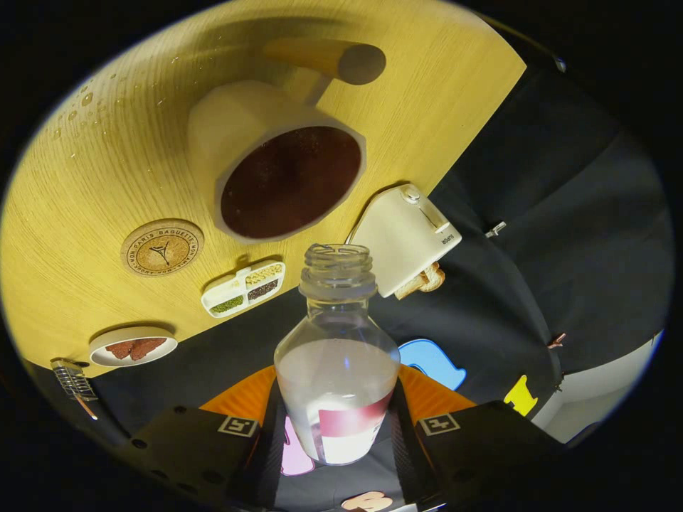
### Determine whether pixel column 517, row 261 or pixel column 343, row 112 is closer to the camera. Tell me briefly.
Pixel column 343, row 112.

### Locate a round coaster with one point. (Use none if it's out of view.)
column 162, row 247

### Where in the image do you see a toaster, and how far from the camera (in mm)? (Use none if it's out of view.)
column 405, row 238, 385 mm

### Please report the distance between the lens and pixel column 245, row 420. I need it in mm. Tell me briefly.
About 64 mm from the camera.

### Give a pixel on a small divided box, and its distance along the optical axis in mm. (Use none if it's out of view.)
column 243, row 287, 351 mm

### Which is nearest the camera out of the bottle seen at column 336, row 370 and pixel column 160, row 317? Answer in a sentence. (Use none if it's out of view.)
That's the bottle seen at column 336, row 370.

